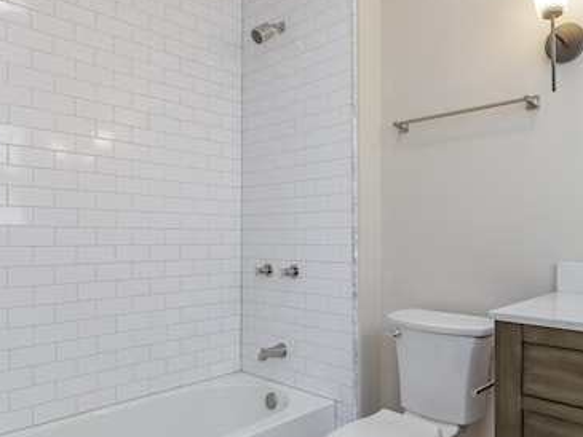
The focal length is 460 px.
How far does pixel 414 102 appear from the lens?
2.06 m

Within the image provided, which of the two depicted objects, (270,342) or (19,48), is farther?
(270,342)

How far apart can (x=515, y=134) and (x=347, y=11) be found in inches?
38.6

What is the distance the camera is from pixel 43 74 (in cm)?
208

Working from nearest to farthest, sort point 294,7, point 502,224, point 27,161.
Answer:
1. point 502,224
2. point 27,161
3. point 294,7

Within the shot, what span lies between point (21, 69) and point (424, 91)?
1.64 m

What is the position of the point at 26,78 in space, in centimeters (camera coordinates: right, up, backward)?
(-103, 55, -204)

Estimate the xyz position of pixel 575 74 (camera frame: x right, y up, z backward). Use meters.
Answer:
(1.01, 0.51, -1.53)

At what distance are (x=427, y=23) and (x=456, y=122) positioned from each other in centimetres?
48

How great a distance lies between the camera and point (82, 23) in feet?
7.18

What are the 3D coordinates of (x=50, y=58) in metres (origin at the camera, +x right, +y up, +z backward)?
(-0.97, 0.65, -2.10)

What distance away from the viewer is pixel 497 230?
1728 millimetres

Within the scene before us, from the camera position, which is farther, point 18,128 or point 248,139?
point 248,139

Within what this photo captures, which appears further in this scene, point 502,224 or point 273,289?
point 273,289

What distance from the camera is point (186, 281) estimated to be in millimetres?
2471

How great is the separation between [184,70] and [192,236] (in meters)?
0.85

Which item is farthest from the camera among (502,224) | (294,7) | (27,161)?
(294,7)

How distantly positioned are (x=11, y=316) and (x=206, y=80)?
1435 mm

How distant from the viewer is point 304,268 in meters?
2.31

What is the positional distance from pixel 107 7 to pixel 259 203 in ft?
3.70

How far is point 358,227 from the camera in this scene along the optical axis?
2084 mm

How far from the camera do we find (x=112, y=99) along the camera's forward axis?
227 cm

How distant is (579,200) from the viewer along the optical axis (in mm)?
1507
